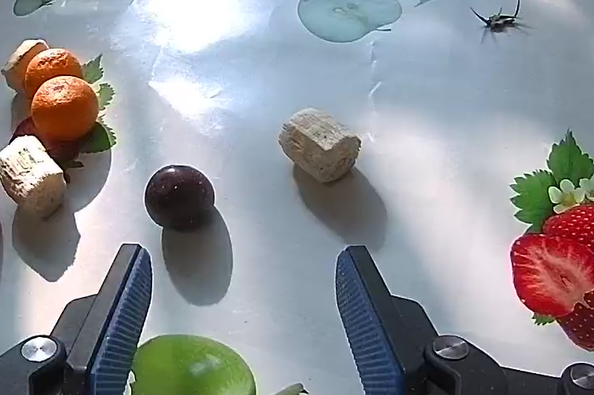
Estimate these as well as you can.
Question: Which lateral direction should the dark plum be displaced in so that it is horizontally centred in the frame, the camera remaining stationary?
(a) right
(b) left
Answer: a

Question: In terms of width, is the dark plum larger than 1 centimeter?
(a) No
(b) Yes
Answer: b

